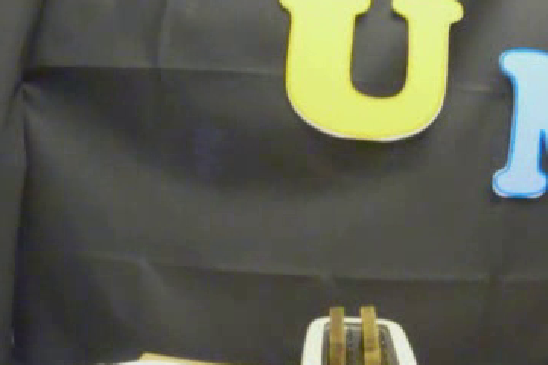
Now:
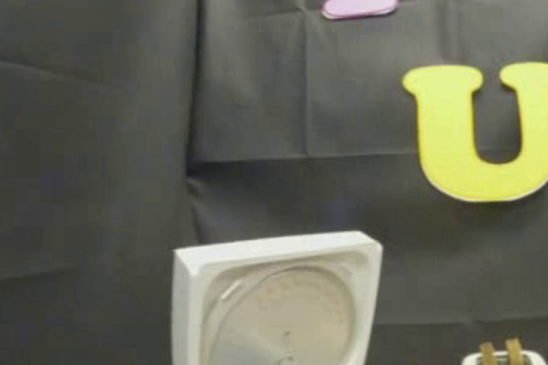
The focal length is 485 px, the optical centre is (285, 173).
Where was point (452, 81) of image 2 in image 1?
[336, 0]
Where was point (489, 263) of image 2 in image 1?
[349, 212]
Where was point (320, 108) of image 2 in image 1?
[181, 17]
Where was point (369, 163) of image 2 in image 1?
[227, 82]
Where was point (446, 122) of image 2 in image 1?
[322, 44]
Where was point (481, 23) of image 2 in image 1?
out of view
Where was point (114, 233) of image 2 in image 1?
out of view
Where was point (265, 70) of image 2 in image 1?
out of view
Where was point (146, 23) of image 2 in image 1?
out of view
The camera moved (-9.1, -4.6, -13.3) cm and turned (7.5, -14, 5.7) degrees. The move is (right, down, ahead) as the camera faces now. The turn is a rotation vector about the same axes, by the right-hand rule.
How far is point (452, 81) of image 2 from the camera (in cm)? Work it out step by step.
Match in image 1: (336, 0)
Lens distortion: too large to triangulate
Depth ≈ 100.9 cm
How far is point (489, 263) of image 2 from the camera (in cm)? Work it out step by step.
Match in image 1: (349, 212)
Lens distortion: too large to triangulate
Depth ≈ 93.8 cm
